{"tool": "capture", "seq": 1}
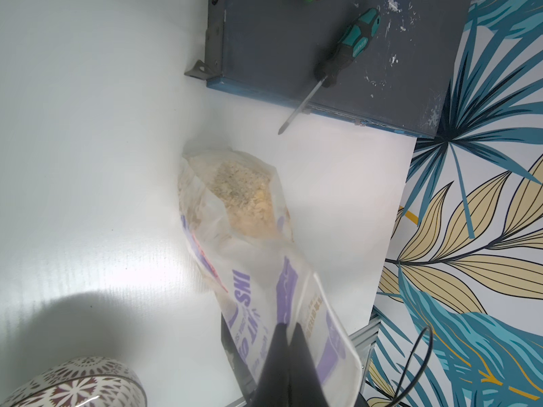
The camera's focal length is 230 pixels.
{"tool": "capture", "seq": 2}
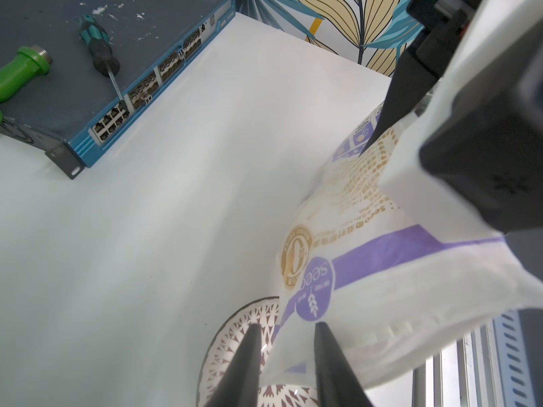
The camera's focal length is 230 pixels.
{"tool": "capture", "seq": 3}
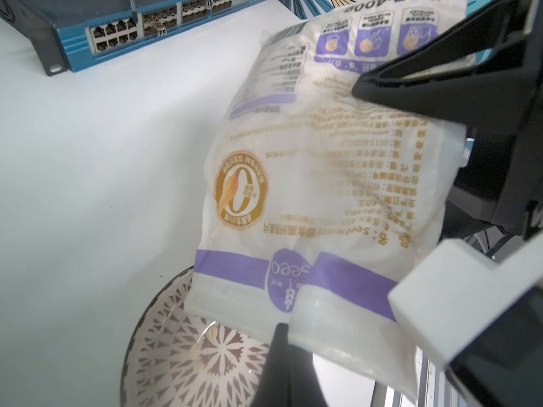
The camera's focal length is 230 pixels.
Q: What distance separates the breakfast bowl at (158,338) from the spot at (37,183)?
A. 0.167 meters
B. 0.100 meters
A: A
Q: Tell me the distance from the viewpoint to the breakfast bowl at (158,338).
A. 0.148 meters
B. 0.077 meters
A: A
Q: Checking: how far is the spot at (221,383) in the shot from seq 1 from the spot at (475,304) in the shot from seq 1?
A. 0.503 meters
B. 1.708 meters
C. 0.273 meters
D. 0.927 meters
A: A
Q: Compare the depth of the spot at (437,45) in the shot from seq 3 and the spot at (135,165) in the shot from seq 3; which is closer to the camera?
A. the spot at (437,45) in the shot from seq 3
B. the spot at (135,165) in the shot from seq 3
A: A
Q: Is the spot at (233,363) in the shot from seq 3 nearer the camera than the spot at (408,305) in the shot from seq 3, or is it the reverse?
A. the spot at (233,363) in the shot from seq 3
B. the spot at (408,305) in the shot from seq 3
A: B
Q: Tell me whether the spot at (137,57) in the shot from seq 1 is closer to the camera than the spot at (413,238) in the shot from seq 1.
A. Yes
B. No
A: A
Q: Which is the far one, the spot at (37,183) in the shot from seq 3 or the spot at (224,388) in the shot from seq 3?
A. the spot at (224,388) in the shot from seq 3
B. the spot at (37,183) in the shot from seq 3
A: B
